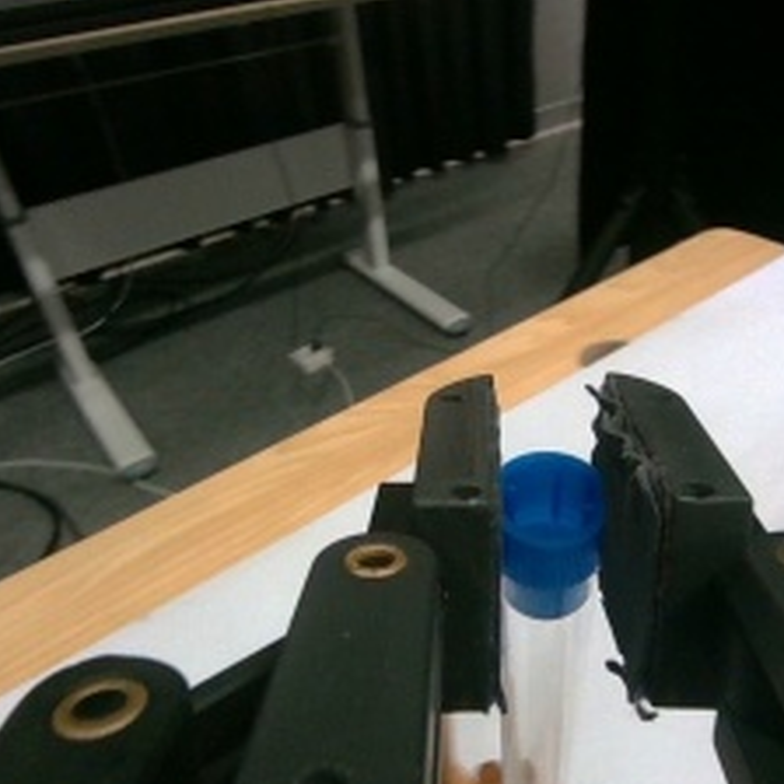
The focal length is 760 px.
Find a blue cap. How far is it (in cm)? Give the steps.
Position in the image: (551, 481)
Endpoints: (551, 452), (556, 616)
Apparent size = sqrt((556 - 551)^2 + (616 - 452)^2) = 164 px
Real size ≈ 2.1 cm
Distance = focal length * real size / apparent size = 760 * 2.1 / 164 = 9.7 cm
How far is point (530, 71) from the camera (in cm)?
256.6
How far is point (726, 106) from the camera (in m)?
1.33
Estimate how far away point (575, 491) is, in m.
0.09
